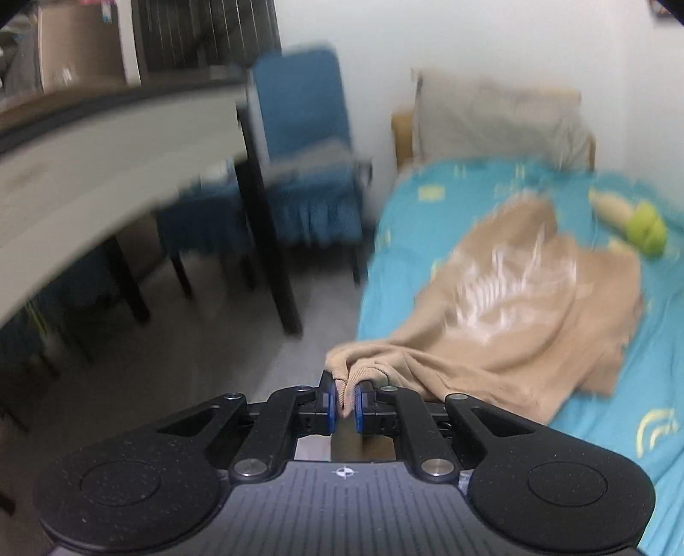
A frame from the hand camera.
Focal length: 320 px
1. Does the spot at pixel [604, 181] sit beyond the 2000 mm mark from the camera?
Nope.
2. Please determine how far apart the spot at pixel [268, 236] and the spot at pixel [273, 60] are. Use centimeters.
88.8
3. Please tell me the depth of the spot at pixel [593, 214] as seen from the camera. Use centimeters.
54.4
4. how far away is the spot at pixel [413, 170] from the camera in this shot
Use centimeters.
92.8
